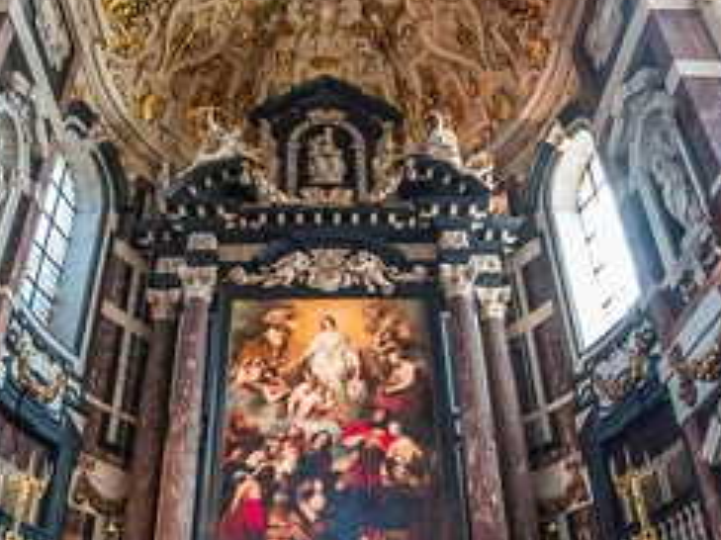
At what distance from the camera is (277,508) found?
10996mm

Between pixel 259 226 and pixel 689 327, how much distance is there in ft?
24.9

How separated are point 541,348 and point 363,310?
3.23 m

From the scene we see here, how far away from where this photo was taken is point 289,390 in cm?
1217

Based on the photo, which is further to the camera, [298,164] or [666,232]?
[298,164]

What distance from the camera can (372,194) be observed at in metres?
15.2

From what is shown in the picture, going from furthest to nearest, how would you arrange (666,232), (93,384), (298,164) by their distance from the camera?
(298,164) → (93,384) → (666,232)

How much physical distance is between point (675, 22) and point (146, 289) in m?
9.59

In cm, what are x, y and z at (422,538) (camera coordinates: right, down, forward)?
(86, 383, 1089)

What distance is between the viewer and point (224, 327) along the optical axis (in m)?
12.8

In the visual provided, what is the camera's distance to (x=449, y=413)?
1196cm

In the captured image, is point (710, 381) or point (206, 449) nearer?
point (710, 381)

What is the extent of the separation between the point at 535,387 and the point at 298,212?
5.21m

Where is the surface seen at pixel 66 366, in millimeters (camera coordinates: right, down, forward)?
(-4550, 1494, 11583)

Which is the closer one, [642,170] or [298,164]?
[642,170]

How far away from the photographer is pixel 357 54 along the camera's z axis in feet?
58.2

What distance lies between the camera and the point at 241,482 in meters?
11.2

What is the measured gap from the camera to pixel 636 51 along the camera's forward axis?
10751 mm

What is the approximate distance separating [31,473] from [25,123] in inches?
193

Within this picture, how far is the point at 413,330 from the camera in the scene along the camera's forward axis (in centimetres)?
1297

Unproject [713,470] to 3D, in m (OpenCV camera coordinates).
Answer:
(3.84, 2.20, 8.55)

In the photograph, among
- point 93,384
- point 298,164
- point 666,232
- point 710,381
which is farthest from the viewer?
point 298,164

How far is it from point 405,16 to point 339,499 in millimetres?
11034
